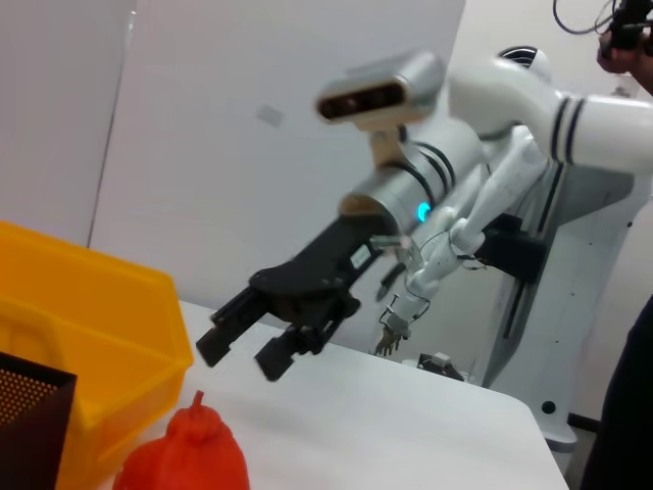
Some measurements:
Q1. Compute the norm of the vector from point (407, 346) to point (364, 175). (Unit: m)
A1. 1.91 m.

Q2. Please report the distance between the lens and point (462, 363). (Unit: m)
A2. 2.61 m.

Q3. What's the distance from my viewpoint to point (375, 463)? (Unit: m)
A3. 0.53 m.

